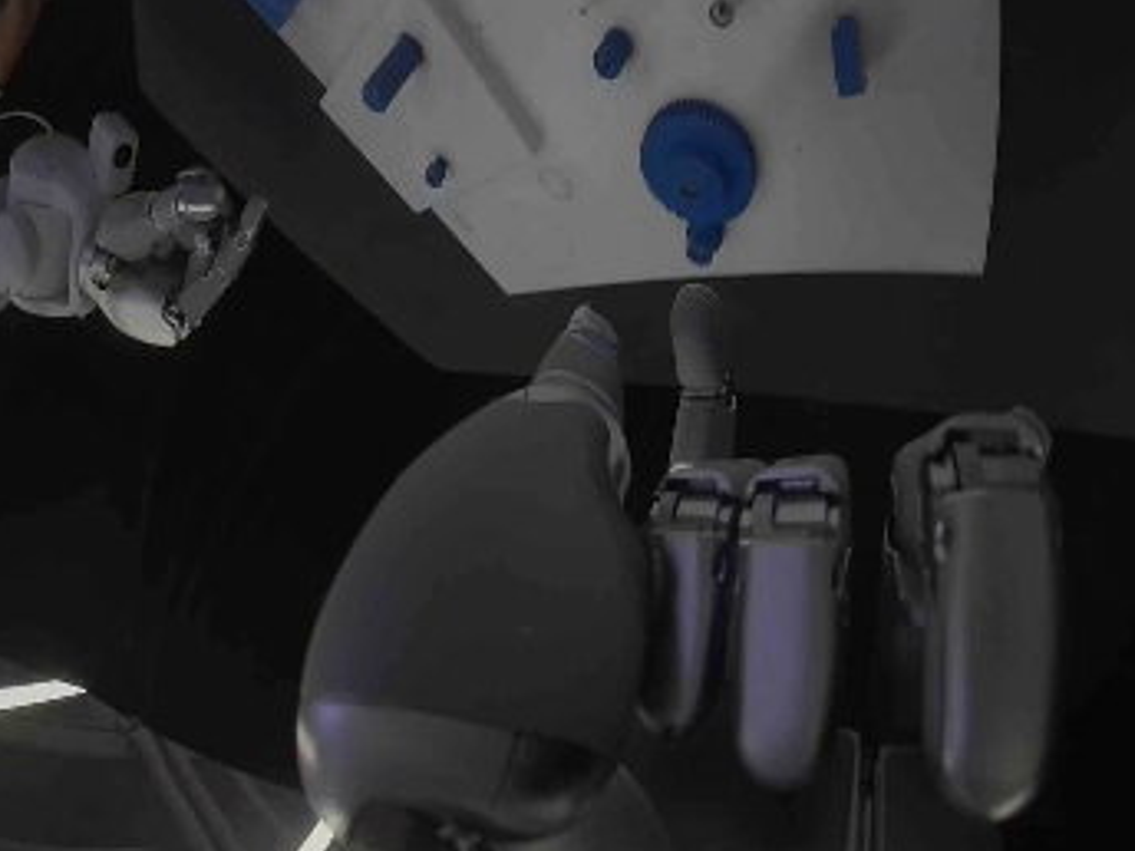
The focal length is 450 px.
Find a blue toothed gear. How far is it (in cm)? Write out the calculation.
Pixel: (697, 159)
Opposite edges: (665, 106), (731, 217)
Size in the image = √((731 - 665)² + (217 - 106)²) = 129 px
Actual size ≈ 5.7 cm
Depth = focal length · actual size / size in the image = 450 · 5.7 / 129 = 19.9 cm
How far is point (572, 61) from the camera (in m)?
0.194
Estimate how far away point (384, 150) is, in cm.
26.8
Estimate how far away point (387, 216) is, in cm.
37.5
